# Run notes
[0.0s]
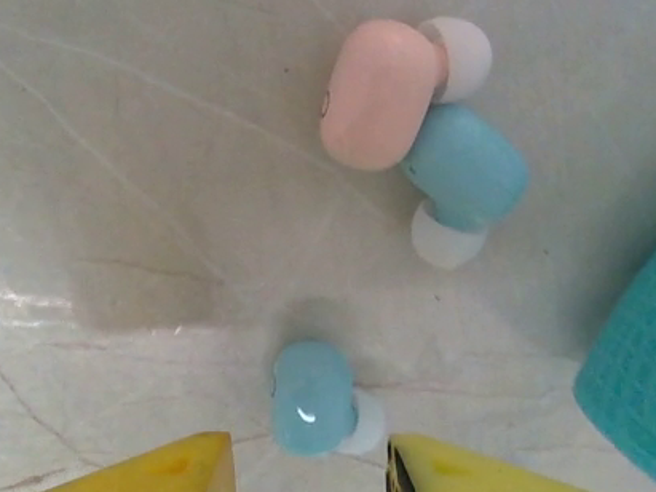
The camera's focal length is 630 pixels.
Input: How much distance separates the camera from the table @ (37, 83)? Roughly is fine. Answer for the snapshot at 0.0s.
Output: Around 9 centimeters.
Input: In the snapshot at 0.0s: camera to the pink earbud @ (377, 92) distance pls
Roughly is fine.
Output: Approximately 9 centimeters.
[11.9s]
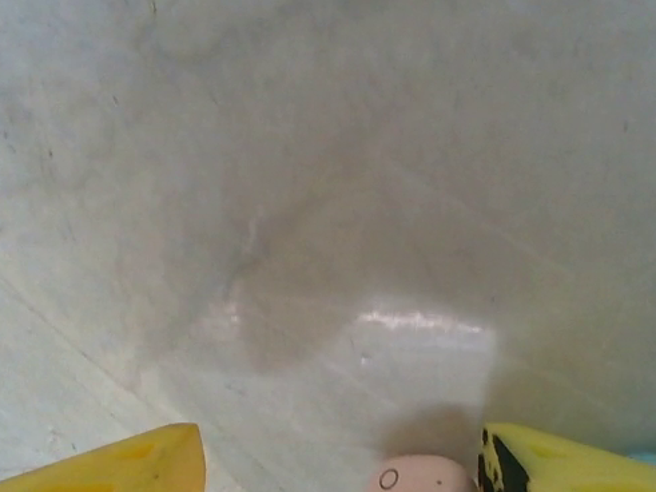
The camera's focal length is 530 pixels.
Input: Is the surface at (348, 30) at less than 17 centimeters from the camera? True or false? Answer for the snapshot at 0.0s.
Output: True.
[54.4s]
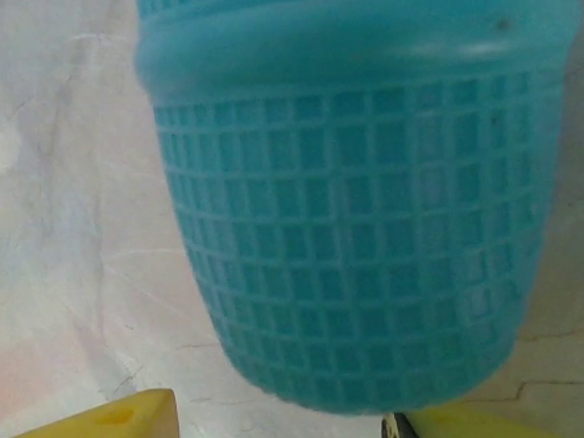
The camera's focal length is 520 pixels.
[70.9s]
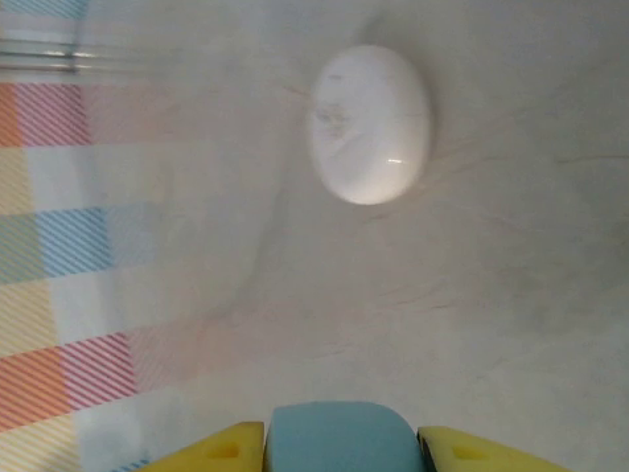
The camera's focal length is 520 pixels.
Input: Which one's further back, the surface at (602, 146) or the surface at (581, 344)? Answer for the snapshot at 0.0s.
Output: The surface at (581, 344), it's more distant.
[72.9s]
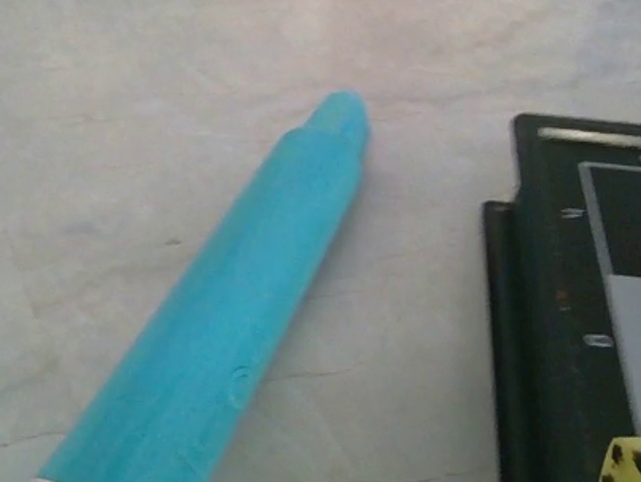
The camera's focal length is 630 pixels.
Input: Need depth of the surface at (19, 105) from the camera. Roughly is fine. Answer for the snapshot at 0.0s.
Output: Approximately 9 centimeters.
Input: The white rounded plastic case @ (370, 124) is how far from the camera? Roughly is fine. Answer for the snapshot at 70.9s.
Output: 15 centimeters from the camera.
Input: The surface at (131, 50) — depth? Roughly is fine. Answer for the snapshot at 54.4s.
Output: Close to 12 centimeters.
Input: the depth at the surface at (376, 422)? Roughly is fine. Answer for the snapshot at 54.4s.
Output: Around 11 centimeters.
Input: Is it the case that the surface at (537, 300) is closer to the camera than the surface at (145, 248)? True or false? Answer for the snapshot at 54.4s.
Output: True.
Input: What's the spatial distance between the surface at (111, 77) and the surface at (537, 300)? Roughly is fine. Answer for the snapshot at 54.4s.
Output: Estimated: 11 centimeters.
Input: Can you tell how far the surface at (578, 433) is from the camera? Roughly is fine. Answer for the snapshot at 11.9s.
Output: I'd say 9 centimeters.
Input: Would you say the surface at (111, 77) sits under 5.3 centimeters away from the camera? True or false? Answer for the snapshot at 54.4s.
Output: False.
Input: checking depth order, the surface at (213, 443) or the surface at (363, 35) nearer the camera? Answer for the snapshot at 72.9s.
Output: It looks like the surface at (213, 443) is nearer.
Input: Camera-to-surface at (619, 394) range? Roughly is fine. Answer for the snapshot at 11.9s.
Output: The depth is 9 centimeters.
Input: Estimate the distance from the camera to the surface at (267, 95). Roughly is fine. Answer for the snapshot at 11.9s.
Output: Roughly 8 centimeters from the viewpoint.
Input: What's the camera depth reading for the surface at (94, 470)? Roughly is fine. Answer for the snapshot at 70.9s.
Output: It's 66 centimeters away.
